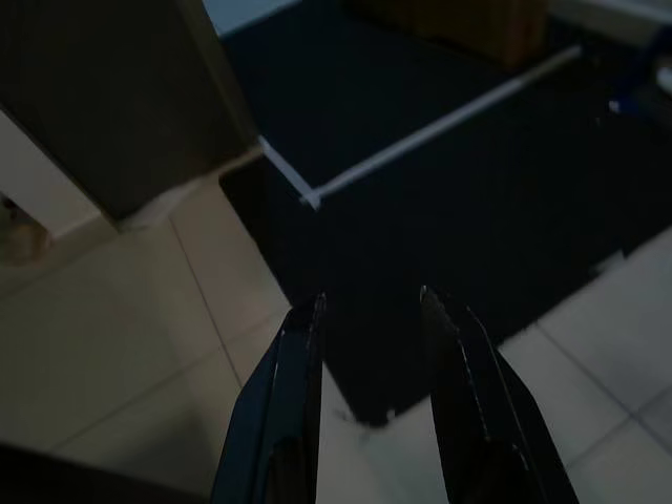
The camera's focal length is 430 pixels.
Tell me how far into the scene the point at [8, 177] sits, measured from the camera.
A: 2516 mm
B: 1574 mm
C: 984 mm
Answer: C
In the actual world, the point at [647, 58] is how far from the point at [292, 168]?
A: 965 mm
B: 1476 mm
Answer: A
Tell me: the point at [288, 402] or the point at [292, 168], which is nearer the camera?
A: the point at [292, 168]
B: the point at [288, 402]
Answer: B
Tell me the distance from the viewpoint to the point at [232, 208].
A: 2353 mm
B: 550 mm
C: 1138 mm
Answer: C
dist the point at [288, 402] to the point at [232, 208]?
A: 1111 mm
B: 1838 mm
Answer: A
Distance of the point at [647, 58] from the lens?
A: 1094 mm
B: 666 mm
Answer: A
